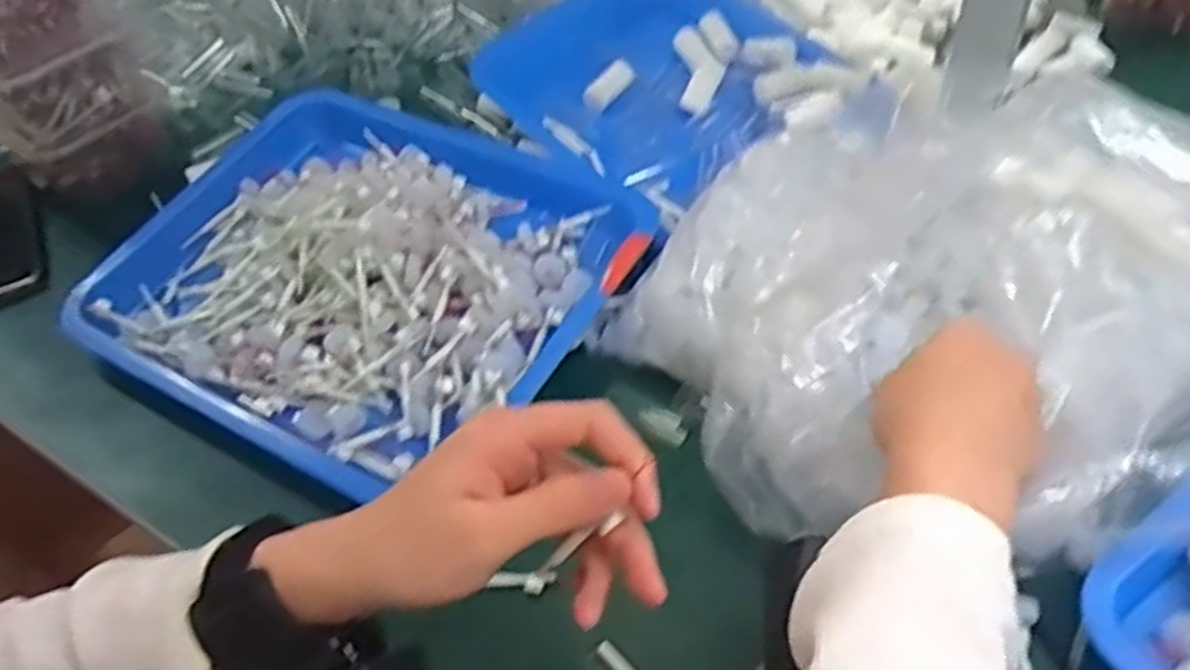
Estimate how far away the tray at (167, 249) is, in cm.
57.8
